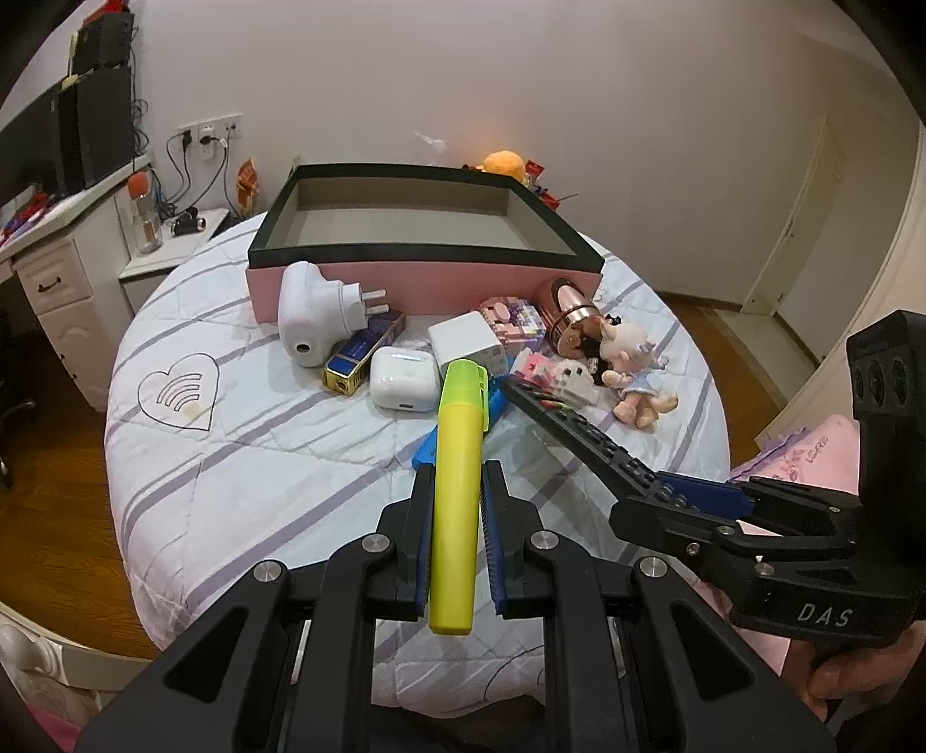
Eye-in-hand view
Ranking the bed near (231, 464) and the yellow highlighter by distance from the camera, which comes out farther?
the bed
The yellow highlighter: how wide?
0.6 inches
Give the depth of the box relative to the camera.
9.3 inches
